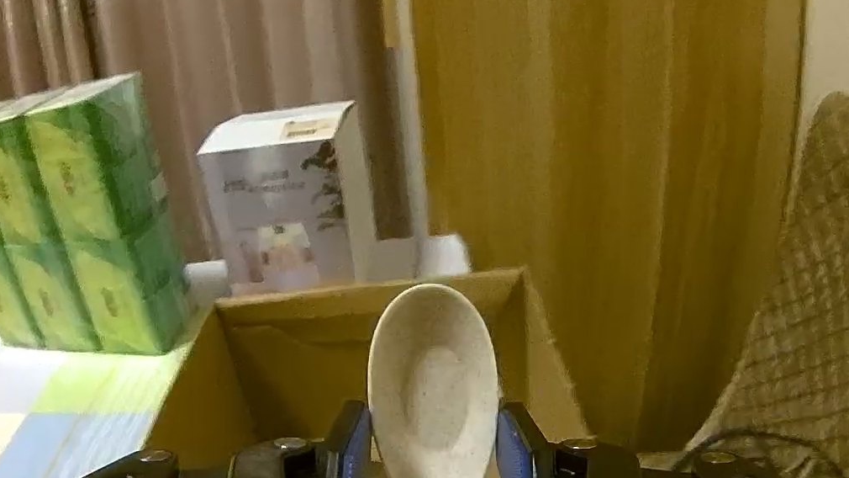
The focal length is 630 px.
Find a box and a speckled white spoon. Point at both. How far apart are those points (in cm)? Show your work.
Box: pixel (288, 175), depth ≈ 55.5 cm
Speckled white spoon: pixel (433, 358), depth ≈ 15.1 cm
Gap across the image ≈ 16.5 cm
Depth gap = 55.5 - 15.1 = 40.4 cm
Straight-line distance = √(gap across the image² + depth gap²) = √(16.5² + 40.4²) = 43.6 cm
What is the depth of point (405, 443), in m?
0.143
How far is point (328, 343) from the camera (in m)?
0.419
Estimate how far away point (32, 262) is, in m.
0.543
